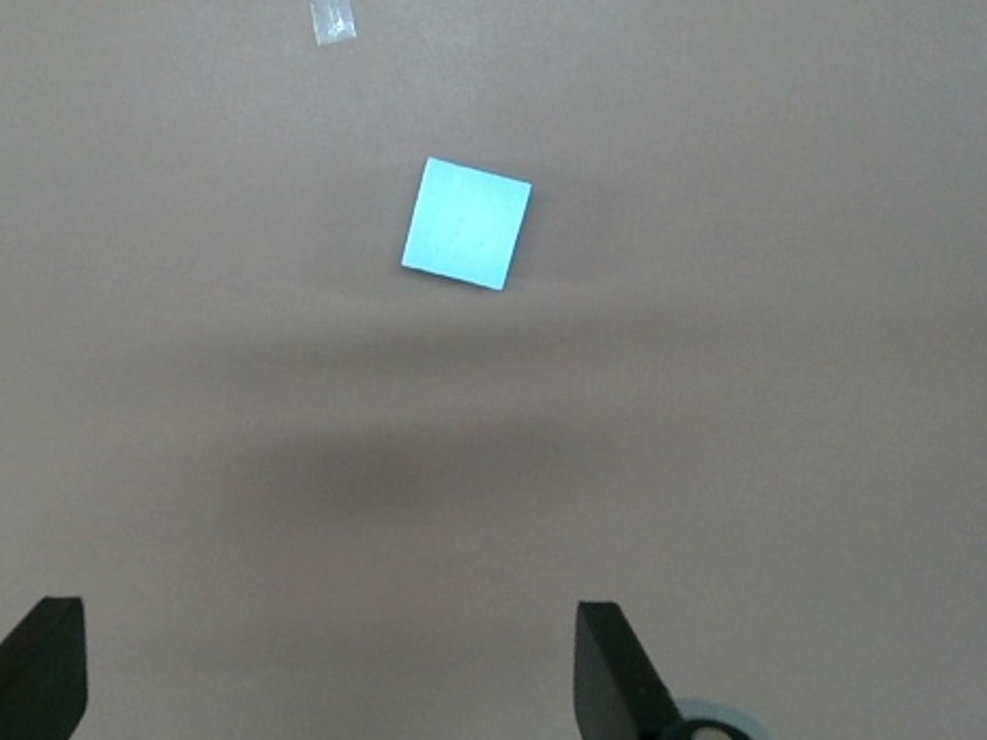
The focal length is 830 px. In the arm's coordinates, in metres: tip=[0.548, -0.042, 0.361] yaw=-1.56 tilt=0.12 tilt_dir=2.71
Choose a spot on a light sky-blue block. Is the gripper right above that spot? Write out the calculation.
Light sky-blue block: pixel (468, 213)
Going straight down, the gripper lands at: (399, 288)
Gap right in the image ≈ 0.042 m
Gap up in the image ≈ 0.050 m
Image right, in the arm's axes = (cos(yaw), sin(yaw)) = (cos(-1.56), sin(-1.56)) = (0.011, -1.000)
Image up, in the arm's axes = (-sin(yaw), cos(yaw)) = (1.000, 0.011)
Move = gap right · image right + gap up · image up = 0.042 · (0.011, -1.000) + 0.050 · (1.000, 0.011) = (0.050, -0.041) m
Goal = tip + move = (0.548, -0.042) + (0.050, -0.041) = (0.598, -0.083) m
Distance to move = √(0.050² + (-0.041)²) = 0.065 m
Lined up (within 0.02 m)? 0.065 ≥ 0.02, so no
